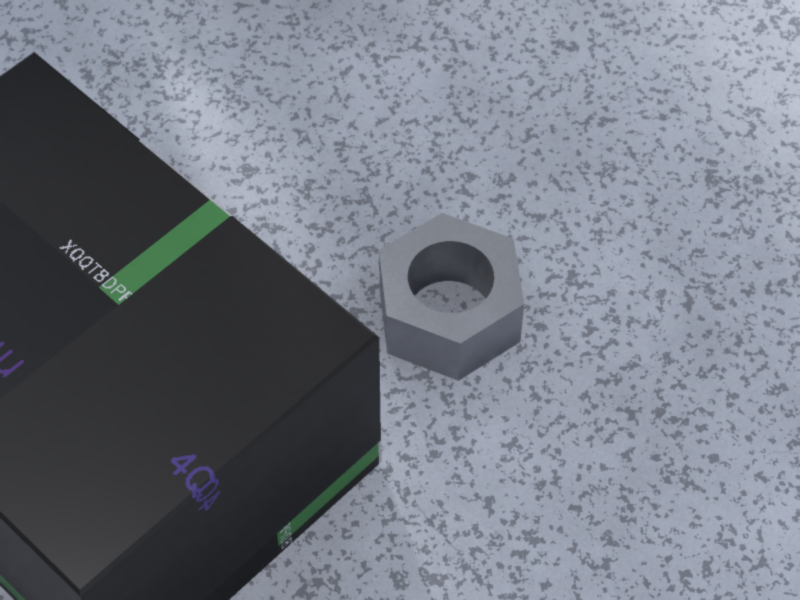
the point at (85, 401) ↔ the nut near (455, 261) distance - 11 centimetres
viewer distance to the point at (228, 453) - 37 centimetres
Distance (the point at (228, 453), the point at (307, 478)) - 4 centimetres
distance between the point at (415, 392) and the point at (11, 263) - 10 centimetres
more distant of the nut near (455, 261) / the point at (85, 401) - the nut near (455, 261)
